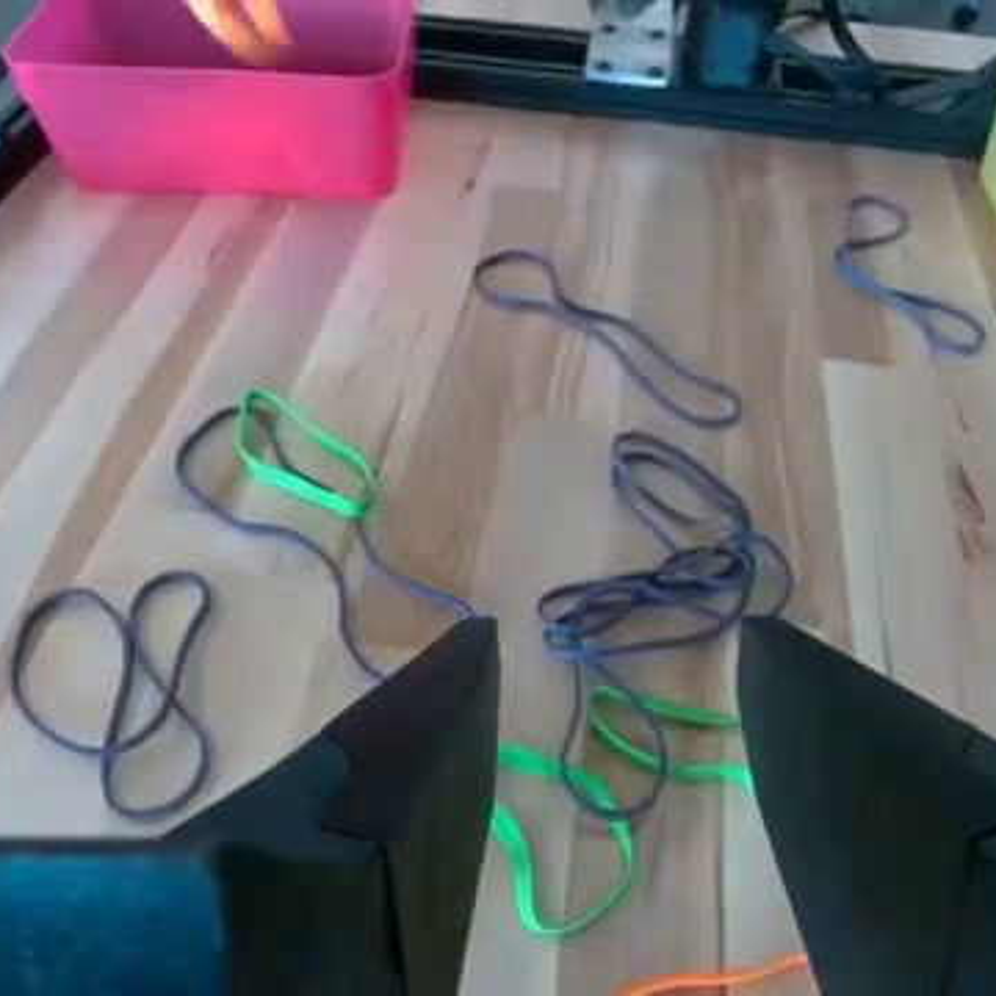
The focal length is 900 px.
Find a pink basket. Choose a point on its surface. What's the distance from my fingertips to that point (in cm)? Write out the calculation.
Where the fingertips would meet: pixel (631, 662), depth ≈ 11.0 cm
Pink basket: pixel (164, 120), depth ≈ 42.2 cm
Forward = object depth - fingertip depth = 42.2 - 11.0 = 31.2 cm
Right of the fingertips ≈ -19.2 cm
Down from the fingertips ≈ -20.2 cm
Distance = √(forward² + right² + down²) = √(31.2² + (-19.2)² + (-20.2)²) = 41.8 cm
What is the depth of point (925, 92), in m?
0.524
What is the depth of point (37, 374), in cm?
36.5
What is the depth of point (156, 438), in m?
0.346
